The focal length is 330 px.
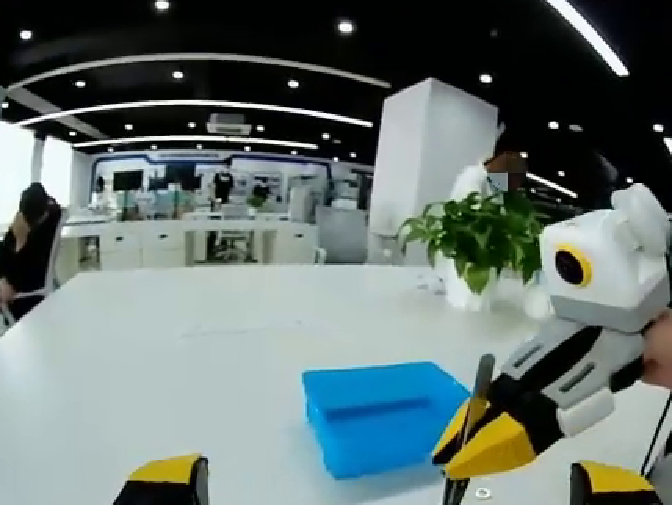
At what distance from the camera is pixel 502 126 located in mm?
3383

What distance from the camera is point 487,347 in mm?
567

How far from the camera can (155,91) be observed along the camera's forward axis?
3.698 metres

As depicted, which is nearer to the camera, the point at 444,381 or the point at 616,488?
the point at 616,488

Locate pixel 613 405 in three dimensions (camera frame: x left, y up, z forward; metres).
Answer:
(-0.138, -0.073, 0.109)

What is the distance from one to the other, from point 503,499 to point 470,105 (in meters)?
3.615

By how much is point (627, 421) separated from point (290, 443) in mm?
472

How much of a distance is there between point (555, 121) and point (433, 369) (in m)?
4.026

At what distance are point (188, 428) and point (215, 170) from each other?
5204 millimetres

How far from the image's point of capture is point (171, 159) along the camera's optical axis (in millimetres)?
4748

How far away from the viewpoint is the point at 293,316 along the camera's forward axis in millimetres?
676

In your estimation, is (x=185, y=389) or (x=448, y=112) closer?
(x=185, y=389)

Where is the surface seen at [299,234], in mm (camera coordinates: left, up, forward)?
(311, 157, 2838)

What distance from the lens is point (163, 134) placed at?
4651 millimetres

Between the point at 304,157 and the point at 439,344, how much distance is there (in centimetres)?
492.6

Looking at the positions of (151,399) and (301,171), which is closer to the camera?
(151,399)

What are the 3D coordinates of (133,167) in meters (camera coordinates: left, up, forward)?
(3.349, 1.502, 4.581)

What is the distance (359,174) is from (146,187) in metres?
3.465

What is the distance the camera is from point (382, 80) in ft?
11.226

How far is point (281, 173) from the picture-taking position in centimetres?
508.6

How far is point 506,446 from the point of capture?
125 millimetres

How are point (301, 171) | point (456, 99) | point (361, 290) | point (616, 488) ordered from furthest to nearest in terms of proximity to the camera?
point (301, 171), point (456, 99), point (361, 290), point (616, 488)

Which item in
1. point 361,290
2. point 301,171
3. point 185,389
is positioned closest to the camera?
point 185,389
